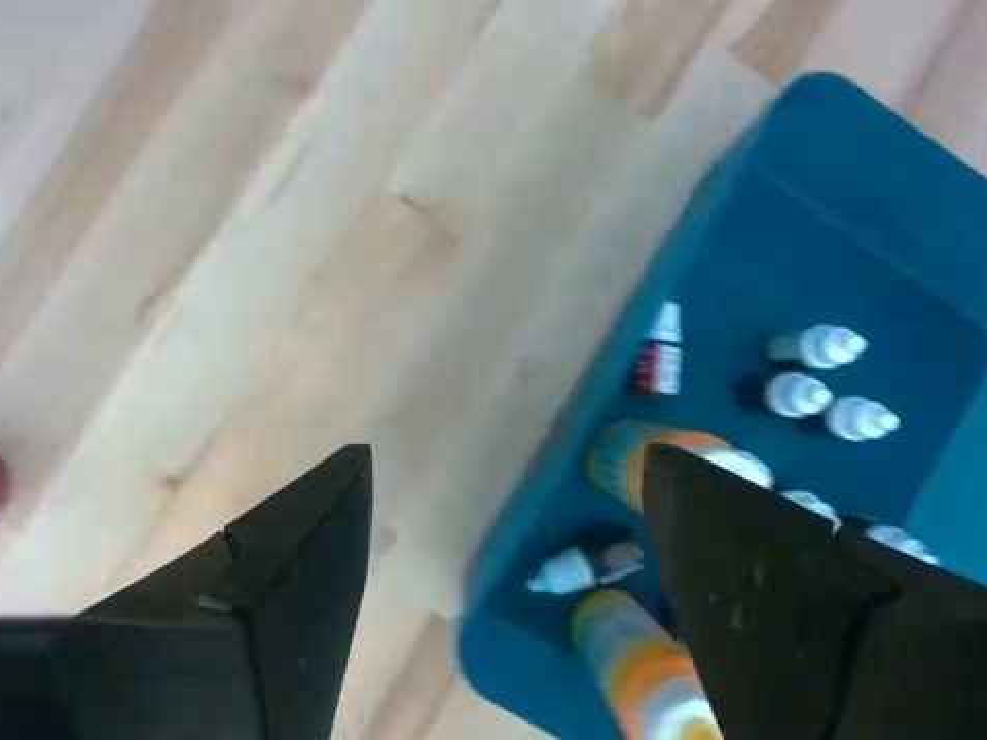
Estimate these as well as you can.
gripper aim correction toward the blue tray near (957, 494): right 0.215 meters, down 0.103 meters
end effector to the blue tray near (957, 494) axial: 0.165 meters
